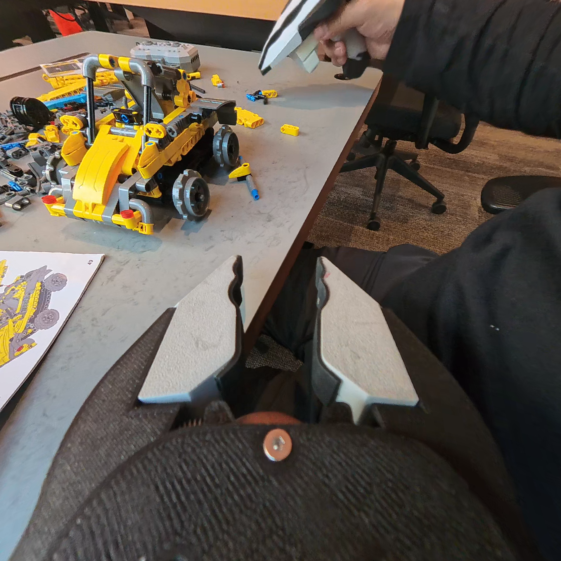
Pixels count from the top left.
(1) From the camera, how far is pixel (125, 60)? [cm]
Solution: 16.5
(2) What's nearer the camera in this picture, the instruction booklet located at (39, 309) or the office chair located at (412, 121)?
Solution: instruction booklet
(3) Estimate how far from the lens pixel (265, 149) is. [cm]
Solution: 28.0
